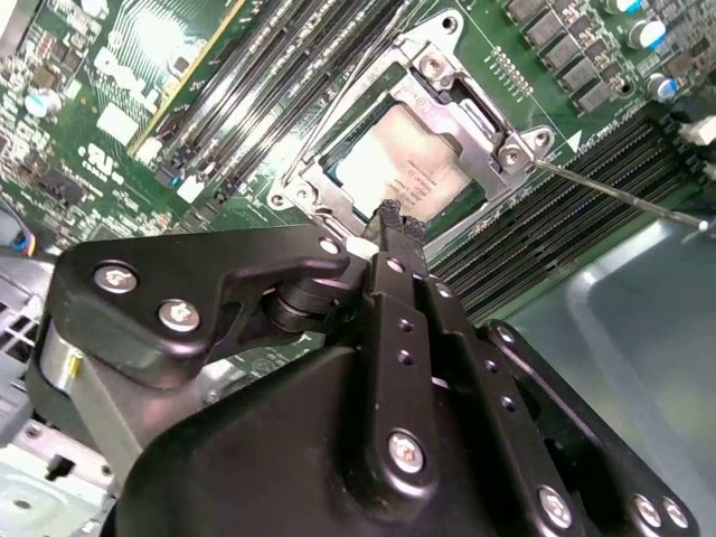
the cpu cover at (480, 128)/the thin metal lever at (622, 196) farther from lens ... the cpu cover
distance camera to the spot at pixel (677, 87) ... 15 cm
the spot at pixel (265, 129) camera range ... 17 cm
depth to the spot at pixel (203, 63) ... 14 cm
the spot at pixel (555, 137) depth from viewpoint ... 17 cm
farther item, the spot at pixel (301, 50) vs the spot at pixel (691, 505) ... the spot at pixel (301, 50)
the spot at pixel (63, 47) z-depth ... 16 cm
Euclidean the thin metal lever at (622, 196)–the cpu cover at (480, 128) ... 5 cm
